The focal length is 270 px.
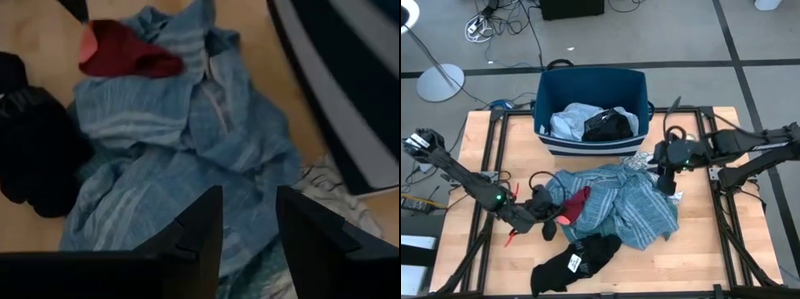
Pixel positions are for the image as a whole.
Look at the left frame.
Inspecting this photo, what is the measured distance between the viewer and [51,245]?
0.35 meters

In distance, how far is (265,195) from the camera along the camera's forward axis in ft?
0.80

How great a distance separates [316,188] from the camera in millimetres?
318

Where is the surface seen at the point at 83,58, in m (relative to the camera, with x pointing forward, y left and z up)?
(0.359, 0.148, 0.117)

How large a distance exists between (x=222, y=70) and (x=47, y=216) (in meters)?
0.27

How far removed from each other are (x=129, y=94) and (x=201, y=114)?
8.2 cm

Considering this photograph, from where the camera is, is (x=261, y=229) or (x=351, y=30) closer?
(x=351, y=30)

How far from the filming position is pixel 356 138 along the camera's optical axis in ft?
0.74

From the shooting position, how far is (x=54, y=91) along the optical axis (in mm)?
449

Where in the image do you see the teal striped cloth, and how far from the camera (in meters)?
[171,158], 0.261 meters

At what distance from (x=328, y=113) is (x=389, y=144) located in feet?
0.28

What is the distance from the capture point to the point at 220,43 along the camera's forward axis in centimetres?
38.3

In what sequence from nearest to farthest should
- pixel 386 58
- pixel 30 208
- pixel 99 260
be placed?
pixel 99 260 < pixel 386 58 < pixel 30 208

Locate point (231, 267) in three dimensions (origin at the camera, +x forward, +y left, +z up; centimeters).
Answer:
(21.4, -2.6, -9.5)

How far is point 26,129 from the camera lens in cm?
33.4

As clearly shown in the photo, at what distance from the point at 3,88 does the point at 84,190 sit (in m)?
0.24

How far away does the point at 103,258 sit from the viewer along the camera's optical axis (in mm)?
36

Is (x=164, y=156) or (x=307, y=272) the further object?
(x=164, y=156)
